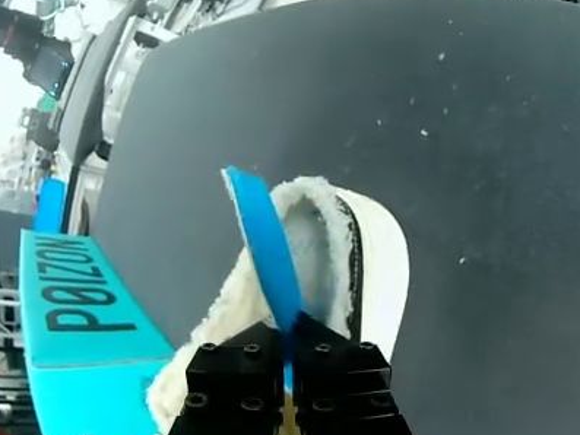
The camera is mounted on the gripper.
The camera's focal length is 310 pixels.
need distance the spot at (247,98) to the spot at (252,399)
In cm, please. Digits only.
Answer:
24.4
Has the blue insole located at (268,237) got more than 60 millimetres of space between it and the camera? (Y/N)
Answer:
Y
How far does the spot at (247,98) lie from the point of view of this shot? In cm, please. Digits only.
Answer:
26.1
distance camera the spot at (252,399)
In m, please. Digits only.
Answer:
0.077
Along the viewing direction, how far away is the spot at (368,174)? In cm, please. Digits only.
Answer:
17.7
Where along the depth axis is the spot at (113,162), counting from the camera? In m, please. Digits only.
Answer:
0.500
